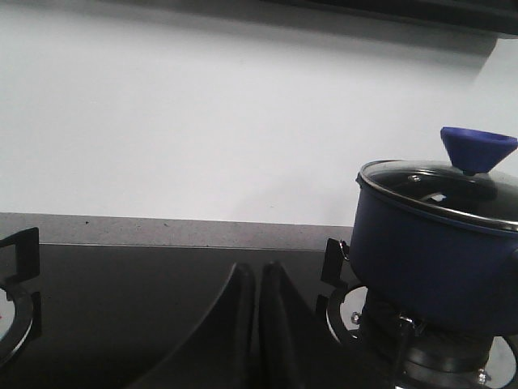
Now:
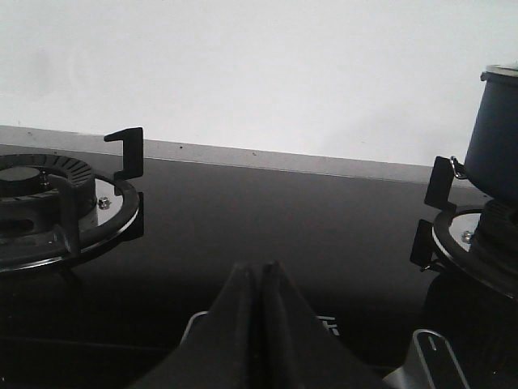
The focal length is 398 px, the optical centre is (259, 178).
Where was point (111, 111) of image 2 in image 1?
[7, 189]
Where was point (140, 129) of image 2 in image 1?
[34, 228]
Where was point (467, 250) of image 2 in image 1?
[355, 334]
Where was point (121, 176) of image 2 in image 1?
[13, 280]
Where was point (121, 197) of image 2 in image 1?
[12, 304]
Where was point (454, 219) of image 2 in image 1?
[346, 295]
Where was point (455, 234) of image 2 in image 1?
[345, 316]
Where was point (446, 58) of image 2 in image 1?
[338, 131]
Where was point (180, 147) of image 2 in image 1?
[86, 222]
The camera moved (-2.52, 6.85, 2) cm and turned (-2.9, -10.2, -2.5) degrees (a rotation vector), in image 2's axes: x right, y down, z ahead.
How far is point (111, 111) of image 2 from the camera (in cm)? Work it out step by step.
In image 1: (7, 189)
Lens distortion: small
With the camera's turn undone = (7, 189) rotated by (2.9, 10.2, 2.5) degrees = (97, 160)
Shift in y = 160 − 111 = 49 px
Pixels from centre = 160 − 178 = -18 px
Depth = (focal length × move down − pixels from centre × move ahead) ÷ shift = (398 × 6.85 − (-18) × 2) ÷ 49 = (2726.3 − (-36)) ÷ 49 = 2762.3 ÷ 49 = 56.4 cm
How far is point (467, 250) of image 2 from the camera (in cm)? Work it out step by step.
In image 1: (355, 334)
Lens distortion: small
With the camera's turn undone = (355, 334) rotated by (2.9, 10.2, 2.5) degrees = (425, 325)
Shift in y = 325 − 250 = 75 px
Pixels from centre = 325 − 178 = 147 px
Depth = (focal length × move down − pixels from centre × move ahead) ÷ shift = (398 × 6.85 − 147 × 2) ÷ 75 = (2726.3 − 294) ÷ 75 = 2432.3 ÷ 75 = 32.4 cm
